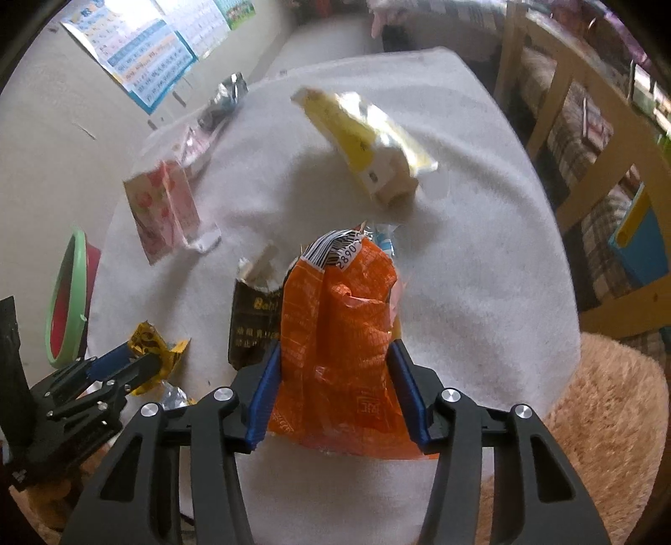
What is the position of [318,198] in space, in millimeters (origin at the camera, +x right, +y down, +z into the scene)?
(-14, -66, 194)

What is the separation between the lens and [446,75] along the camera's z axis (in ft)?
0.688

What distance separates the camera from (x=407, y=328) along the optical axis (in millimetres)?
152

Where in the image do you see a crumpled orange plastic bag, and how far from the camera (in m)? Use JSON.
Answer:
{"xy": [340, 326], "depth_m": 0.107}

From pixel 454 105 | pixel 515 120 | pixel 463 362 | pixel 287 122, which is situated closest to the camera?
pixel 463 362

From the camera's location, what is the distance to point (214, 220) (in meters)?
0.215

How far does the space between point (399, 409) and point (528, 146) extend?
53.4 cm

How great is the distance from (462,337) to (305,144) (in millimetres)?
207

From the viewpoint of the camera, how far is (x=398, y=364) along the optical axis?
0.096m

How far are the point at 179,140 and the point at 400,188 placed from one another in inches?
10.65

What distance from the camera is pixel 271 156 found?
221mm

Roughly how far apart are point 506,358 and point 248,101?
39.3 cm

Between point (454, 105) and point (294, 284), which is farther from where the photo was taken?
point (454, 105)

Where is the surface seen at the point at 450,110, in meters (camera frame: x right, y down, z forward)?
(0.112, -0.169, 0.193)

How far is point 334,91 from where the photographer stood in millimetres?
234

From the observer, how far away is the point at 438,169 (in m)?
0.160

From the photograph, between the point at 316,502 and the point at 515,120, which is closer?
the point at 316,502

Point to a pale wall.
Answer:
(50, 138)

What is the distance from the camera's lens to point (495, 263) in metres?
0.149
